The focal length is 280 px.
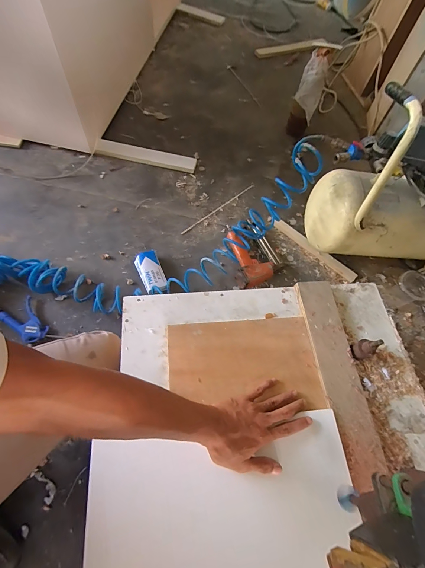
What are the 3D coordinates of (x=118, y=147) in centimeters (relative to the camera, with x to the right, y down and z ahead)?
(-35.4, -51.4, 106.9)

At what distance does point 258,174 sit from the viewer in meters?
1.069

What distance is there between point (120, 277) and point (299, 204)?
65.9 cm

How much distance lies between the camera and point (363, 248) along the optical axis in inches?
31.06

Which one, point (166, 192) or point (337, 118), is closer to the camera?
point (166, 192)

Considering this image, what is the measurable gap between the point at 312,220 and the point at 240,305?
383 millimetres

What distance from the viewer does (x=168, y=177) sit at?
1.026 meters

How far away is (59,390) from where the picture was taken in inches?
10.20

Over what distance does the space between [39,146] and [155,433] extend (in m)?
1.118

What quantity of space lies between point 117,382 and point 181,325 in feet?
0.825

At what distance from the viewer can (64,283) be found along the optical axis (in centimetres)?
81.7

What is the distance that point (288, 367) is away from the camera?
0.531 metres

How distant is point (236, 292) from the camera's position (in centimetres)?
60.8

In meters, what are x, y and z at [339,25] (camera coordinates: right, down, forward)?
(0.717, -1.458, 1.601)

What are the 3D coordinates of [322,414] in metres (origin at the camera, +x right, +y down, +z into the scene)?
(0.186, 0.221, 0.481)

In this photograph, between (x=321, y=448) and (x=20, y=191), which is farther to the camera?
(x=20, y=191)

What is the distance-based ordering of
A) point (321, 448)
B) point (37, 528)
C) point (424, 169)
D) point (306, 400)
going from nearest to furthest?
point (321, 448) < point (306, 400) < point (37, 528) < point (424, 169)

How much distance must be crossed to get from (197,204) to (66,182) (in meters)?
0.464

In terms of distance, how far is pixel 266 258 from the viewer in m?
0.904

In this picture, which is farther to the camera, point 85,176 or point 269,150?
point 269,150

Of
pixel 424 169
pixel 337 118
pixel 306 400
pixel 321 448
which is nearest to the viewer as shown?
pixel 321 448

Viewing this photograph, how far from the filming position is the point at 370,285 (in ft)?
2.101

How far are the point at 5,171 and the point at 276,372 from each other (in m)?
1.087
